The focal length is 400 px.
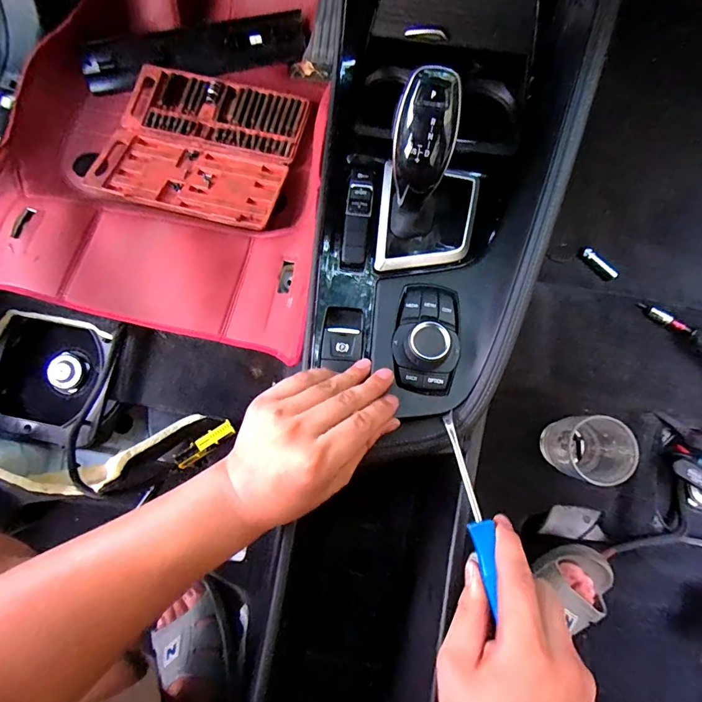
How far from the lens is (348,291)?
0.392m

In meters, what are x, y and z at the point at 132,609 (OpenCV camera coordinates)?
(-0.146, 0.172, 0.270)

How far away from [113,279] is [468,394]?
555 mm

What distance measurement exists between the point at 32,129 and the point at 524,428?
0.935m

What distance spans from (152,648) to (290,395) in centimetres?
57.1

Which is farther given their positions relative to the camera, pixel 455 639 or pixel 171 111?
pixel 171 111

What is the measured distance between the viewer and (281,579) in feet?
1.096

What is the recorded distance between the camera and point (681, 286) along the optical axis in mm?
677

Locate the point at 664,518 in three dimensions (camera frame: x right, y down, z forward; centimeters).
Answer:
(47.7, 25.5, 61.6)

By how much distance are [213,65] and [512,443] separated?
858 millimetres

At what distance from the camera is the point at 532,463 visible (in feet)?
2.032

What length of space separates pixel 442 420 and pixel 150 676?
33.9 centimetres

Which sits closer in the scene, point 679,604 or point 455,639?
point 455,639

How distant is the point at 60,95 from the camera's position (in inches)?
27.63

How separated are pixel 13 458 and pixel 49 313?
8.88 inches

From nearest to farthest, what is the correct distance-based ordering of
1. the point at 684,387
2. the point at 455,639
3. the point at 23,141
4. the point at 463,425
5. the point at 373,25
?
the point at 455,639
the point at 463,425
the point at 373,25
the point at 684,387
the point at 23,141

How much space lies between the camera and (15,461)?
612 millimetres

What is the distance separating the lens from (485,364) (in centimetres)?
35.7

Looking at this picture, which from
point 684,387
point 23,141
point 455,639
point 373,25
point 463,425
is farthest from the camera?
point 23,141

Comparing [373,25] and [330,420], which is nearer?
[330,420]

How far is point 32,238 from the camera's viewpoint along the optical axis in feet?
2.008

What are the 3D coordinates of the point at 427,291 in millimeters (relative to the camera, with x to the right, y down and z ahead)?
(73, -57, 387)

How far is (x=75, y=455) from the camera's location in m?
0.617
